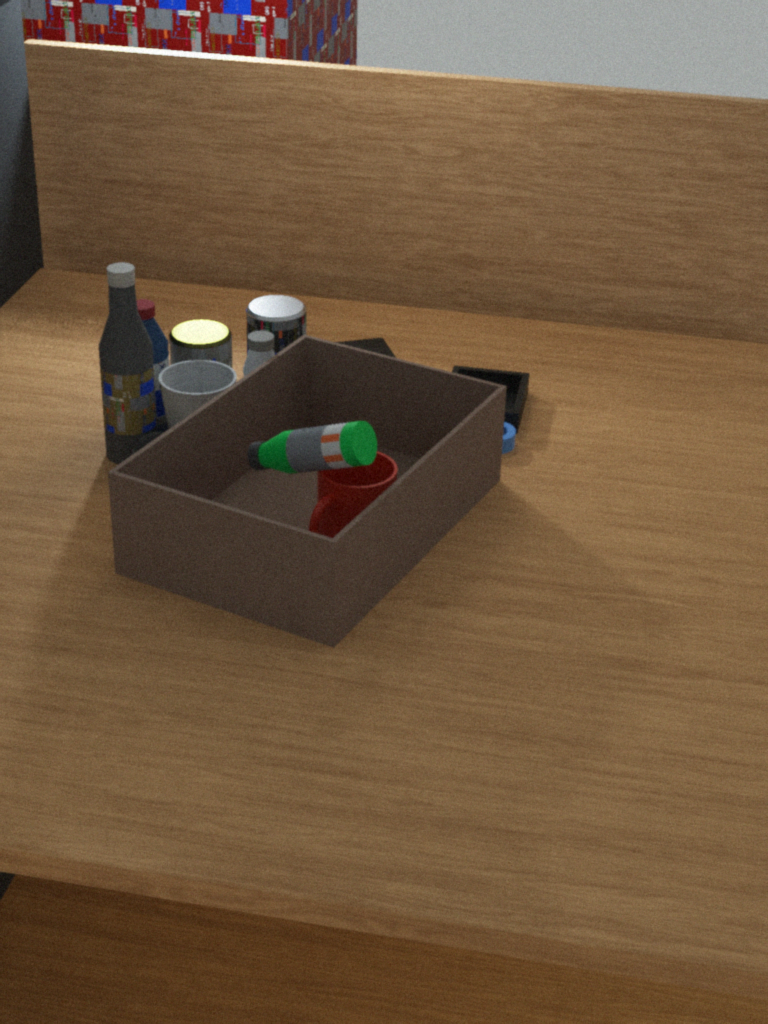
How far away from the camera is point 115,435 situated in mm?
1879

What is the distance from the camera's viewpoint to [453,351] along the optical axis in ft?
7.149

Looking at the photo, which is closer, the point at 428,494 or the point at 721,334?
the point at 428,494

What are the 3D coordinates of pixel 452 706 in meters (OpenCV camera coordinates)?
(0.063, 0.179, 1.523)

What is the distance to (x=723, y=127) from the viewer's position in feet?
7.033

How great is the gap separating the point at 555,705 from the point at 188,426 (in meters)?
0.502

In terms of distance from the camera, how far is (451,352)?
7.140ft

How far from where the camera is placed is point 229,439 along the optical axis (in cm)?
182.7

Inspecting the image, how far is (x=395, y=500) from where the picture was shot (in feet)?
5.369

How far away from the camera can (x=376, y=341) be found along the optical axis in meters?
2.144

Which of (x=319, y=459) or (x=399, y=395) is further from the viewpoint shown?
(x=399, y=395)

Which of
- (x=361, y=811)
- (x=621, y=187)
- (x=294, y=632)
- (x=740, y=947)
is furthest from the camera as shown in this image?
(x=621, y=187)

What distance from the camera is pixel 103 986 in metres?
2.399

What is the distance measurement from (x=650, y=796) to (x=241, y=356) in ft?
3.120

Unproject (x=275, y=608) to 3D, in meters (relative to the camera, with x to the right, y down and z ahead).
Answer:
(-0.106, 0.094, 1.612)

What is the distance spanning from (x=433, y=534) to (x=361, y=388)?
24.9 centimetres

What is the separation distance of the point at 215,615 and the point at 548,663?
333 mm
